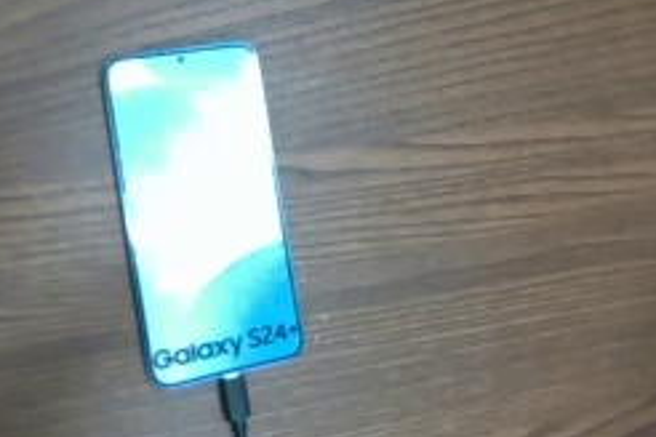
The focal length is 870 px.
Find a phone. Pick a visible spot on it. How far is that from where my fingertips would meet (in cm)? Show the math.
Where the fingertips would meet: at (351, 409), depth ≈ 9.5 cm
Phone: at (188, 110), depth ≈ 42.3 cm
Forward = object depth − fingertip depth = 42.3 − 9.5 = 32.8 cm
Right of the fingertips ≈ -8.3 cm
Down from the fingertips ≈ -3.0 cm
Distance = √(forward² + right² + down²) = √(32.8² + (-8.3)² + (-3.0)²) = 34.0 cm
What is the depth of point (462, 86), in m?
0.483
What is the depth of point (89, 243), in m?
0.409
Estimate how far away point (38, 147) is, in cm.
40.7
